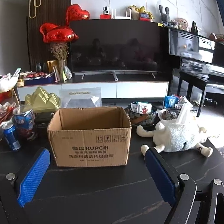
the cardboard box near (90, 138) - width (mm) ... 230
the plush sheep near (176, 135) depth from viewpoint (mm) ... 411
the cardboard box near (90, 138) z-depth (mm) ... 353
